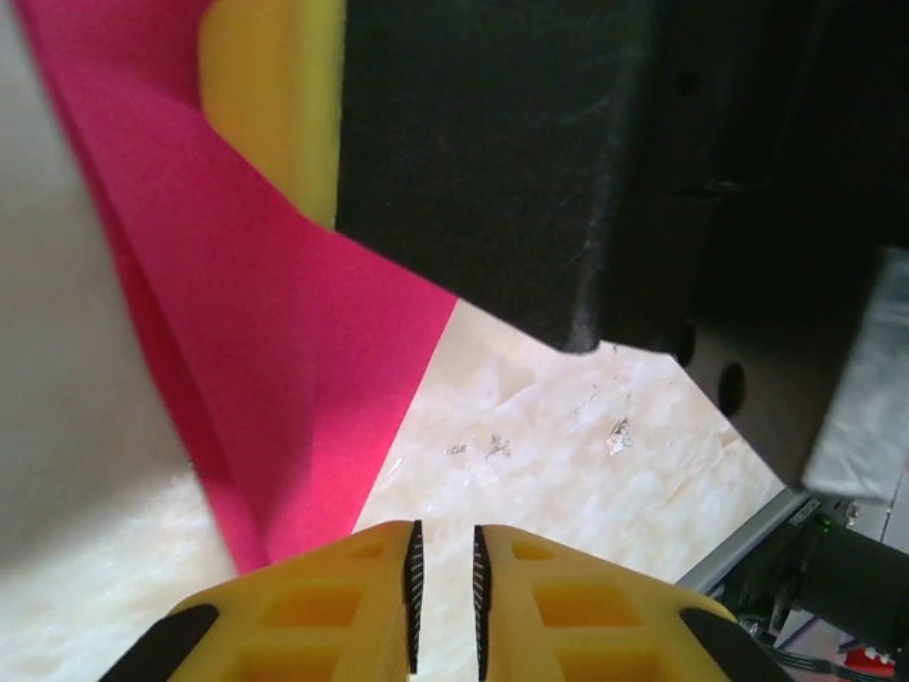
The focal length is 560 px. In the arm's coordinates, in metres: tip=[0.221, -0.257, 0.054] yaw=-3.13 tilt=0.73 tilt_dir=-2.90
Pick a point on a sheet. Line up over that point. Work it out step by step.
Sheet: at (283, 355)
Spot straight below the gripper: (326, 457)
Gap right in the image ≈ -0.008 m
Gap up in the image ≈ 0.025 m
Image right, in the arm's axes = (cos(yaw), sin(yaw)) = (cos(-3.13), sin(-3.13)) = (-1.000, -0.012)
Image up, in the arm's axes = (-sin(yaw), cos(yaw)) = (0.012, -1.000)
Move = gap right * image right + gap up * image up = -0.008 * (-1.000, -0.012) + 0.025 * (0.012, -1.000) = (0.008, -0.025) m
Target = tip + move = (0.221, -0.257) + (0.008, -0.025) = (0.229, -0.282) m
Length of the move = sqrt(0.008^2 + (-0.025)^2) = 0.026 m
Already lined up (within 0.02 m)? 0.026 >= 0.02, so no
